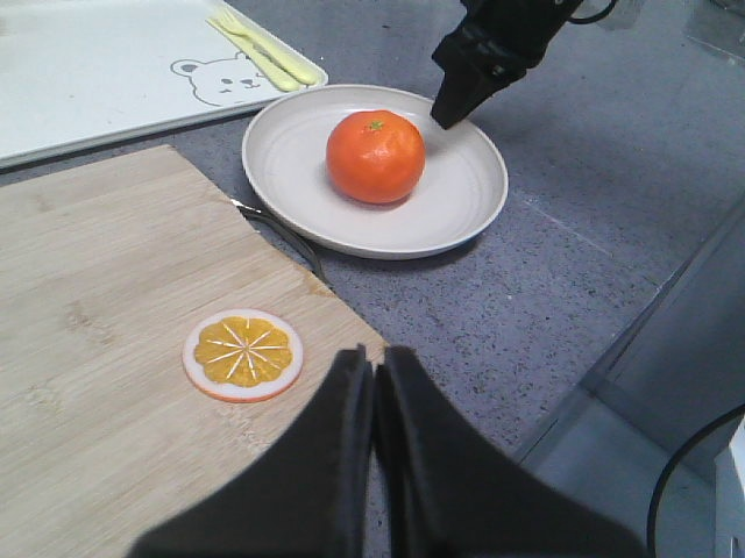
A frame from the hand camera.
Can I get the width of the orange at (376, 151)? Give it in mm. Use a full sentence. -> The orange at (376, 151) is roughly 71 mm across.
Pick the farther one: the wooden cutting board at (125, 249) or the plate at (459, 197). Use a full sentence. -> Between the wooden cutting board at (125, 249) and the plate at (459, 197), the one lying at greater depth is the plate.
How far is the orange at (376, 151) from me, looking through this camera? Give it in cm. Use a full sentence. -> Looking through the camera, the orange at (376, 151) is about 39.2 cm away.
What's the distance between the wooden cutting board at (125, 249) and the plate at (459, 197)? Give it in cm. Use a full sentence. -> The distance of the wooden cutting board at (125, 249) from the plate at (459, 197) is about 25.0 cm.
